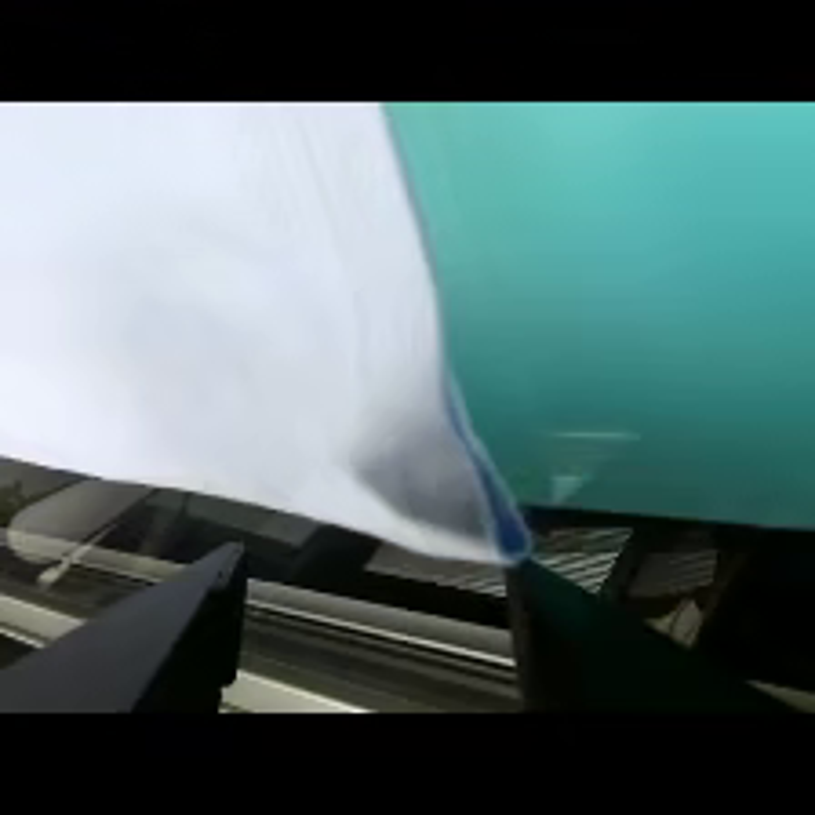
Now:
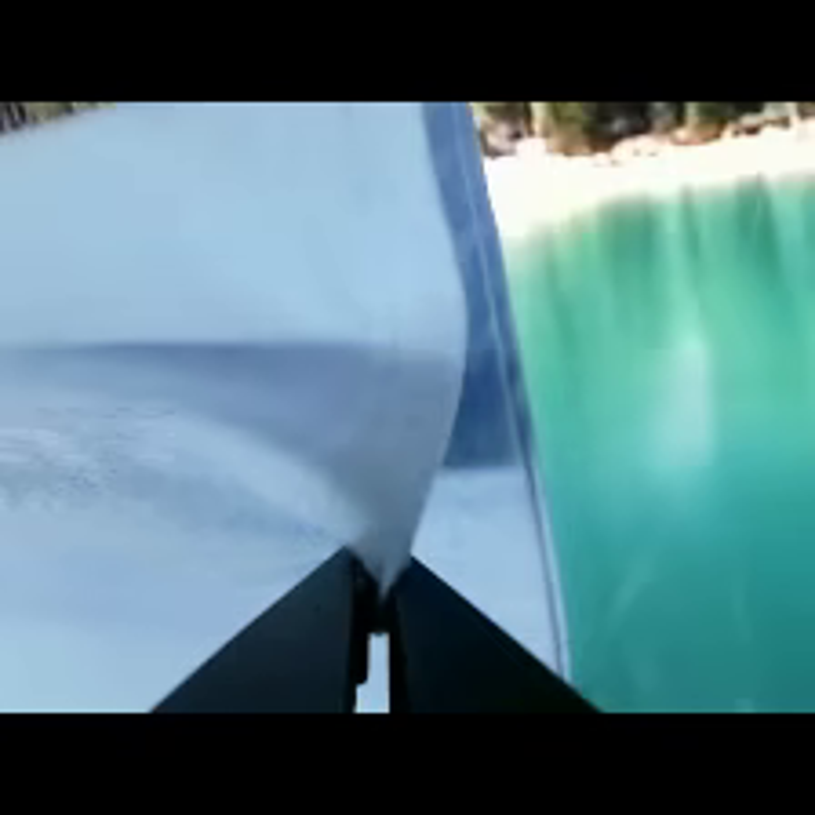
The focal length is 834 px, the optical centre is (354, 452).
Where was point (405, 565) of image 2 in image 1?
on the gripper
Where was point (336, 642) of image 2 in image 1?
on the gripper
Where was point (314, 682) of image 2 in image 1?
on the gripper
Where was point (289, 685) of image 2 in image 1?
on the gripper
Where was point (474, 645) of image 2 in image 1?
on the gripper
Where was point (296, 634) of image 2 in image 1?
on the gripper
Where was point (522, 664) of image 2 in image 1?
on the gripper
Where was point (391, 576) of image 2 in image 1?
on the gripper
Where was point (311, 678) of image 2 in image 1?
on the gripper
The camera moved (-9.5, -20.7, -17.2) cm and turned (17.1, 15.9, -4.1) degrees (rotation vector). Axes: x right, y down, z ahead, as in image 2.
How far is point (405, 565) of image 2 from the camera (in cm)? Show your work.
Match in image 1: it moves with the camera, so can't triangulate
Estimated depth ≈ 15.0 cm
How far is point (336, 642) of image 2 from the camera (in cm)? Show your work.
Match in image 1: it moves with the camera, so can't triangulate
Estimated depth ≈ 11.8 cm
